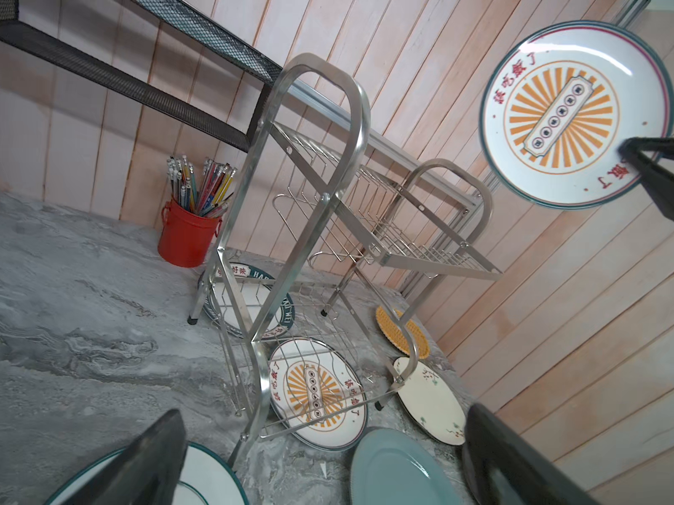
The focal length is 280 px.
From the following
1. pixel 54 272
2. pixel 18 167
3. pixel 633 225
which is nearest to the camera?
pixel 54 272

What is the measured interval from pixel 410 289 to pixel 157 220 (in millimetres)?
845

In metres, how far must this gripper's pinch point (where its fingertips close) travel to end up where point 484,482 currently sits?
0.050

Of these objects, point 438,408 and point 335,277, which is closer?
point 438,408

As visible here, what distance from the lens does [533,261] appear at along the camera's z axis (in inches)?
32.07

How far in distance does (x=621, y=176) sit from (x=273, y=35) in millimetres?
557

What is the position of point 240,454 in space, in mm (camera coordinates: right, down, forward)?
(-111, 216, 314)

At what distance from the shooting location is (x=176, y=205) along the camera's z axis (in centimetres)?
49.7

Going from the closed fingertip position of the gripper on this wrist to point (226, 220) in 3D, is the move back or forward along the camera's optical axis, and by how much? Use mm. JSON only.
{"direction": "forward", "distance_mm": 288}

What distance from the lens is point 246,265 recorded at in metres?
0.630

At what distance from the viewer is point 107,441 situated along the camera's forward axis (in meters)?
0.294

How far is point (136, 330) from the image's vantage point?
406mm

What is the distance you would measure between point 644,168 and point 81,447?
0.628m

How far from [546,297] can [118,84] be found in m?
0.996

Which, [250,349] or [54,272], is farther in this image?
[54,272]

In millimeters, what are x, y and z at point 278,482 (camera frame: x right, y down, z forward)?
(-76, 281, 358)

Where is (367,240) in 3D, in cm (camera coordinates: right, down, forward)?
(2.4, -0.9, 23.5)

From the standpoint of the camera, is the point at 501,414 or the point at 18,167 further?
the point at 501,414

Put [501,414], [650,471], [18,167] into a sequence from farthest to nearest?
1. [501,414]
2. [650,471]
3. [18,167]

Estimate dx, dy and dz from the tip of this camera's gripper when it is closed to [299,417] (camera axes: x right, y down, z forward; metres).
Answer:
(-0.055, 0.192, 0.347)

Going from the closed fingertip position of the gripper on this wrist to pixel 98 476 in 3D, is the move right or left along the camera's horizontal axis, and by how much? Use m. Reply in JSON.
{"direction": "left", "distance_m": 0.052}

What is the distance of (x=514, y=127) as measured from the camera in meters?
0.320

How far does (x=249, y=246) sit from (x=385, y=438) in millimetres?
517

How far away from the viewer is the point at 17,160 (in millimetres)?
468

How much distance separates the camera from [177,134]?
0.547m

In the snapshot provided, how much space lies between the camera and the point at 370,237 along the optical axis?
23.3cm

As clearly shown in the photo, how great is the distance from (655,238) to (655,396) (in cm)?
31.0
